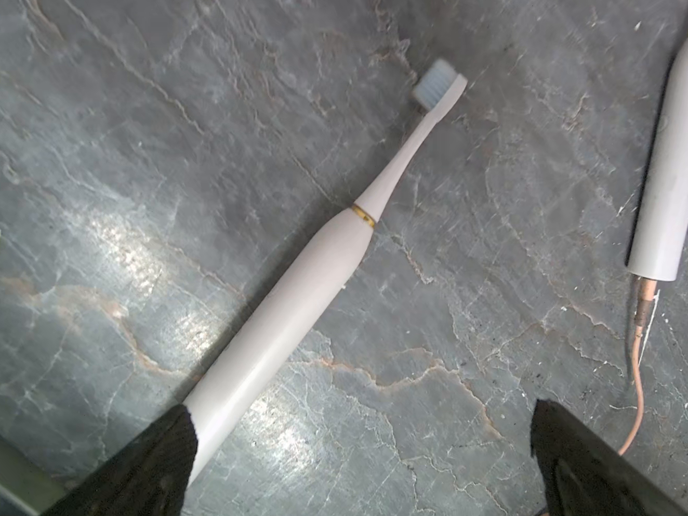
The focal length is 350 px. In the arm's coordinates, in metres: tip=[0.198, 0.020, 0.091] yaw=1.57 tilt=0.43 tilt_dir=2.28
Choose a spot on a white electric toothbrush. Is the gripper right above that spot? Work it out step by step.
White electric toothbrush: pixel (261, 347)
Spot straight below the gripper: (320, 326)
Offset right in the picture ≈ -0.026 m
Offset up in the picture ≈ -0.004 m
Picture right, in the arm's axes = (cos(yaw), sin(yaw)) = (cos(1.57), sin(1.57)) = (0.001, 1.000)
Picture up, in the arm's axes = (-sin(yaw), cos(yaw)) = (-1.000, 0.001)
Move = offset right × picture right + offset up × picture up = -0.026 × (0.001, 1.000) + (-0.004) × (-1.000, 0.001) = (0.004, -0.026) m
New position = tip + move = (0.198, 0.020) + (0.004, -0.026) = (0.202, -0.006) m
Length of the move = √(0.004² + (-0.026)²) = 0.026 m
Lined up (within 0.02 m)? 0.026 ≥ 0.02, so no
